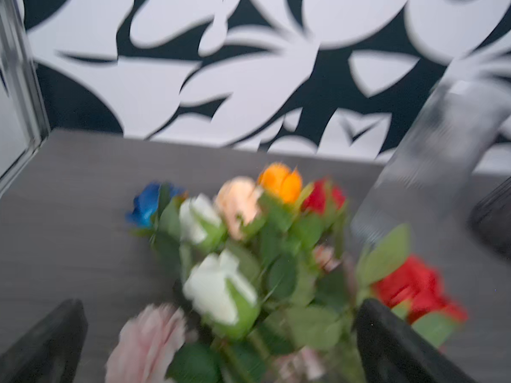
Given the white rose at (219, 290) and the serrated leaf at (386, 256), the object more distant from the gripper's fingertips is the serrated leaf.
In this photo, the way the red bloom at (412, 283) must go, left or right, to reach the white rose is left.
